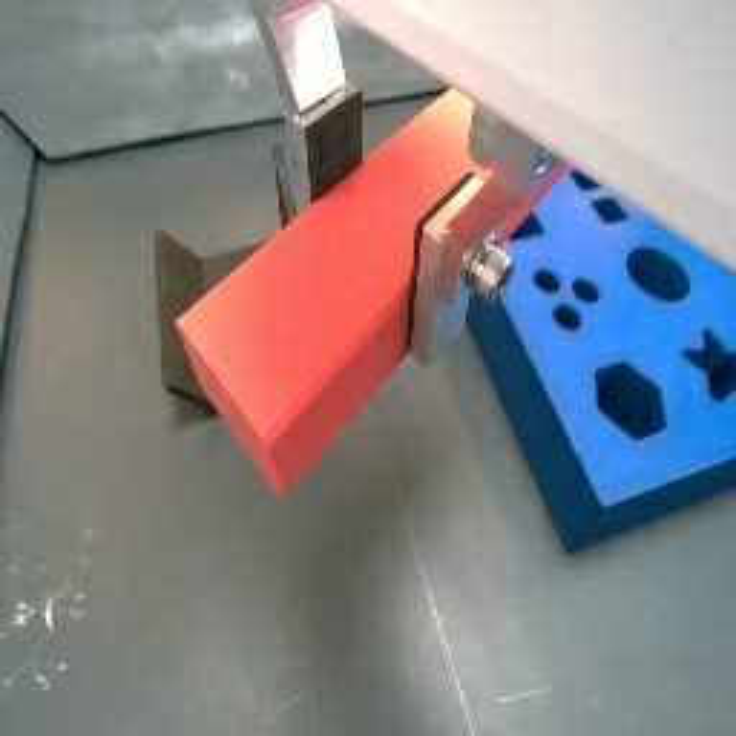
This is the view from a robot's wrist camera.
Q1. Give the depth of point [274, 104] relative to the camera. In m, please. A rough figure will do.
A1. Estimated at 0.48 m.

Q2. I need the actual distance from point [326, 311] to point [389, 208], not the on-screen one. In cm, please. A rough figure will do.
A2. I get 3 cm.

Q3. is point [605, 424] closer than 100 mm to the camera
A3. No.

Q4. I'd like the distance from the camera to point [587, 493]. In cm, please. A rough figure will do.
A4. 24 cm from the camera.

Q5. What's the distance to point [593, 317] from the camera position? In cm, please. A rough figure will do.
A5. Close to 30 cm.

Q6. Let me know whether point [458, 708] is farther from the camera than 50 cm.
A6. No.

